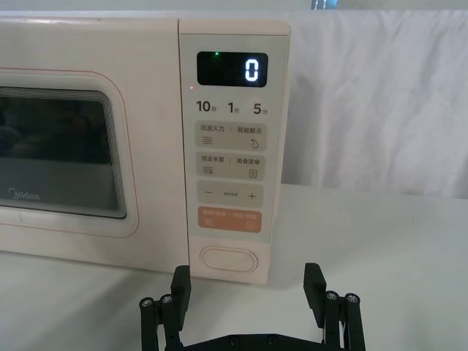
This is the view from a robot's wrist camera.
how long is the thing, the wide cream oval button About 56 mm, I think.
